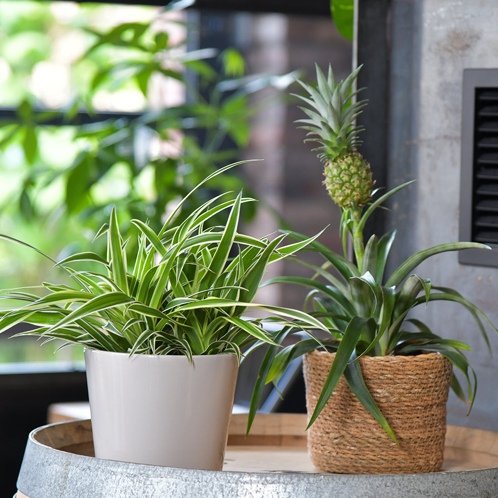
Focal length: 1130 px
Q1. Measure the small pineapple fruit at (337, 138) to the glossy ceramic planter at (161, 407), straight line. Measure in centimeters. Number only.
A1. 31.3

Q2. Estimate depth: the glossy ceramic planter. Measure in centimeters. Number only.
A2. 102.1

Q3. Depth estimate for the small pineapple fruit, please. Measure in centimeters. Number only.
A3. 110.3

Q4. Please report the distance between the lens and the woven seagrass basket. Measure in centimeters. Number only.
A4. 108.9

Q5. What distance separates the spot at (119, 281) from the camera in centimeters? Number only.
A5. 105.1

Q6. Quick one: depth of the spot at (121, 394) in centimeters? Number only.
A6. 102.6

